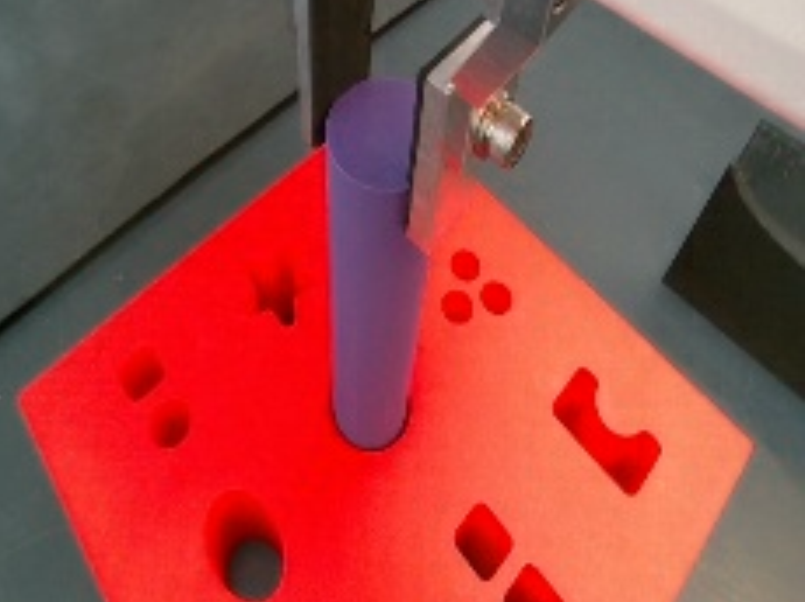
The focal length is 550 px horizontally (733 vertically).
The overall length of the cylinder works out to 120 millimeters.
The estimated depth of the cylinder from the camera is 157 millimeters.
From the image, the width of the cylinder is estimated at 28 millimeters.
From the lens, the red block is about 224 millimeters away.
